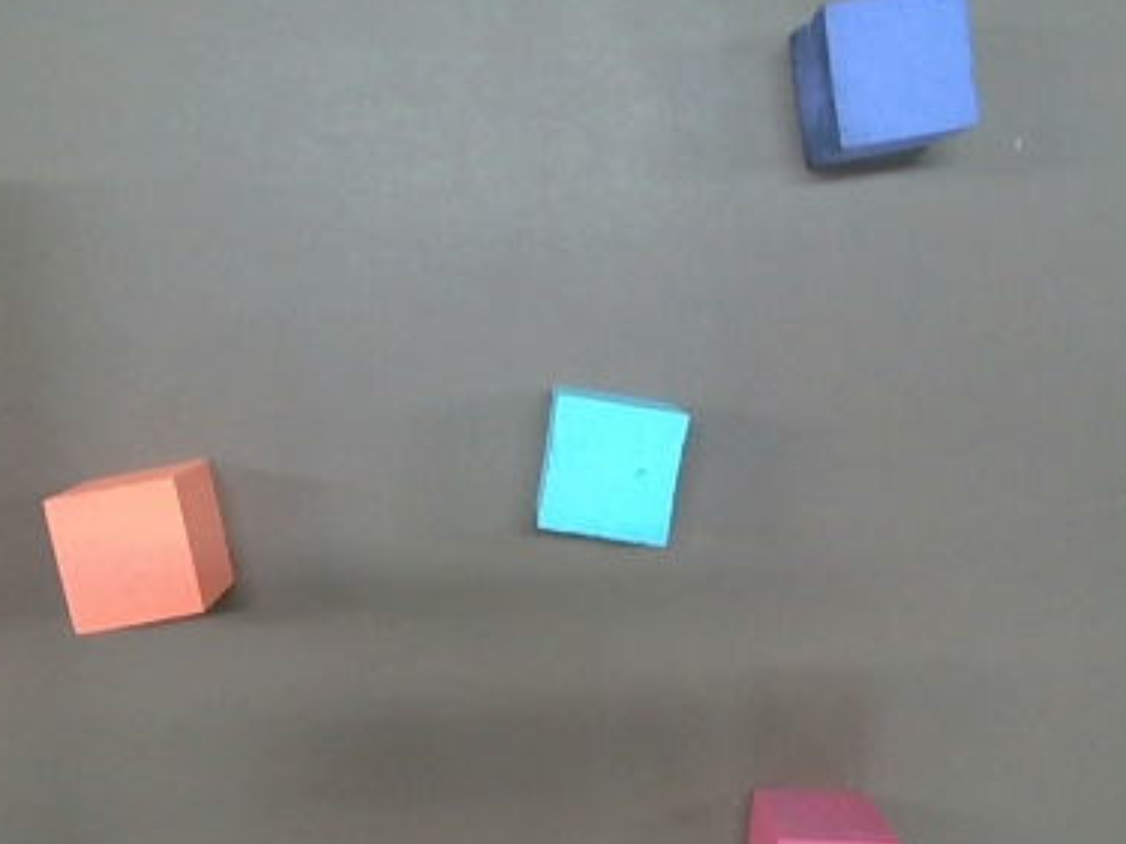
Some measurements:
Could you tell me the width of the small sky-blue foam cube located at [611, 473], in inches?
2 inches

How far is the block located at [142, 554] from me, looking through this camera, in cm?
51 centimetres

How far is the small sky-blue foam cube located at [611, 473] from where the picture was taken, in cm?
51 centimetres

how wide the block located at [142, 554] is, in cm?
7 centimetres

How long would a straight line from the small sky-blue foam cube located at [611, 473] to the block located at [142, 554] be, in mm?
208 millimetres

